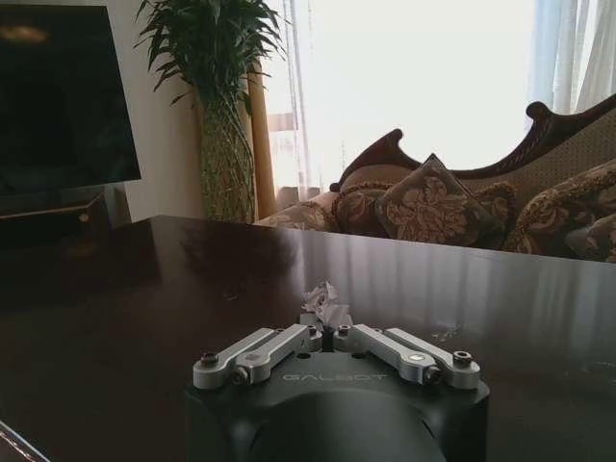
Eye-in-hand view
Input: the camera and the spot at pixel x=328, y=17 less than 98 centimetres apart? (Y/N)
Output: N
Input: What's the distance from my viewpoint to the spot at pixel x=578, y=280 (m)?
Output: 0.383
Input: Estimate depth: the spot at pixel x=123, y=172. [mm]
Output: 2218
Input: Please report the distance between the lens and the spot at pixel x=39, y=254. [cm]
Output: 58.9
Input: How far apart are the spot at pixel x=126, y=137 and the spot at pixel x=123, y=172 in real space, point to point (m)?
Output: 0.209
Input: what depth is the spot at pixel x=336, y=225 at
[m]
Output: 1.642
